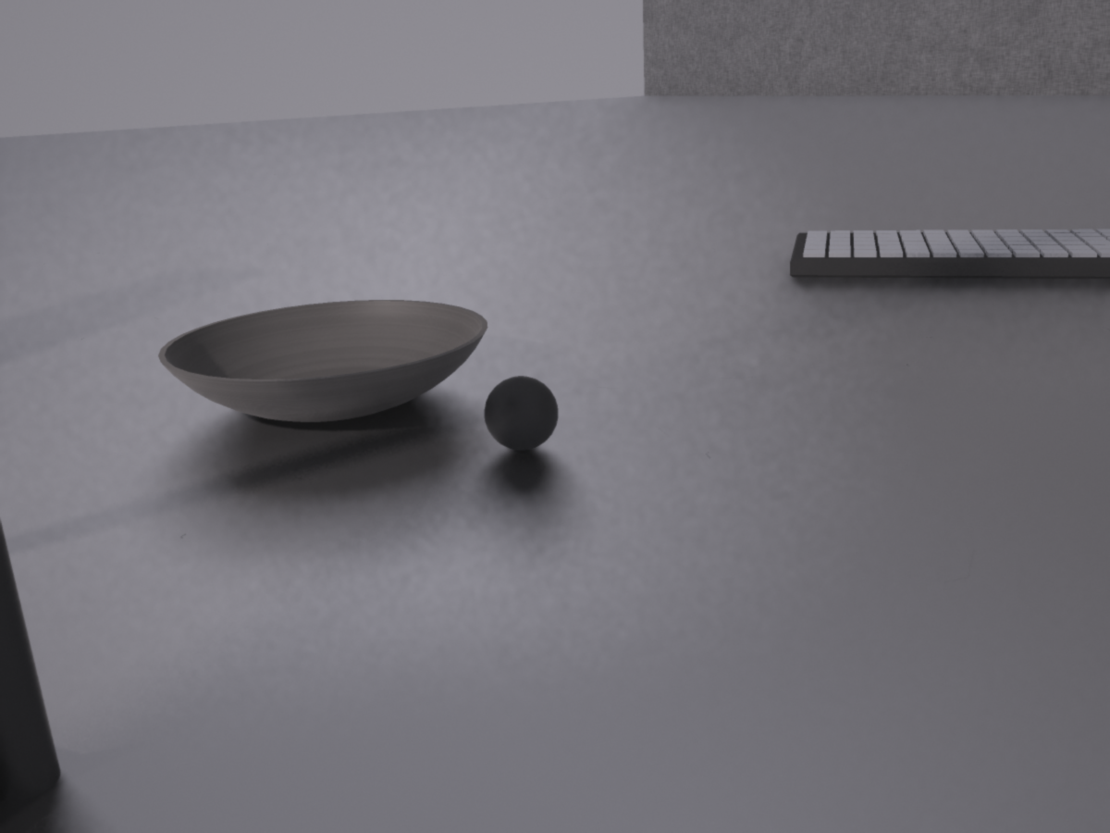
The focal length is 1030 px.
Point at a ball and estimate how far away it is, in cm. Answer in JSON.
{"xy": [521, 413], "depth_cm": 44.2}
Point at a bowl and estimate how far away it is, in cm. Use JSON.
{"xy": [325, 354], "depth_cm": 59.8}
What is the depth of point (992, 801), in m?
0.233
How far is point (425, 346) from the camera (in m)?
0.586
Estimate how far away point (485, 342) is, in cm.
64.6
